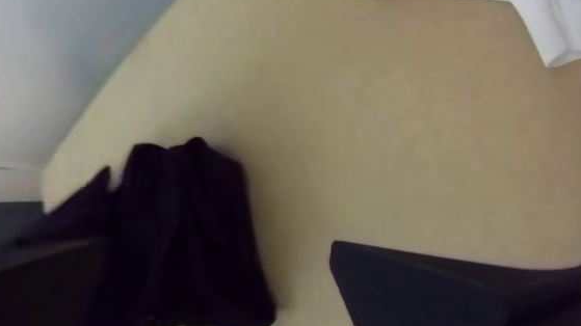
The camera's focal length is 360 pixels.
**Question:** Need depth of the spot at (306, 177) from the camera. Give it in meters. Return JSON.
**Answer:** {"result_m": 0.284}

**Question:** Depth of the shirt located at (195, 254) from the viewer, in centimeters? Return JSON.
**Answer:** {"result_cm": 28.3}

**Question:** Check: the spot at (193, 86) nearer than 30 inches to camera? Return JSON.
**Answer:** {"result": true}

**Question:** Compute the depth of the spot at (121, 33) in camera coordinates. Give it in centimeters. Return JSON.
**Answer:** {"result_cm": 57.8}

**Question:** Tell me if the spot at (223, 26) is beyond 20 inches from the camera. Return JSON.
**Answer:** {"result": false}

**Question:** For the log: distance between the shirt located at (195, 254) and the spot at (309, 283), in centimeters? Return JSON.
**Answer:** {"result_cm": 9.7}

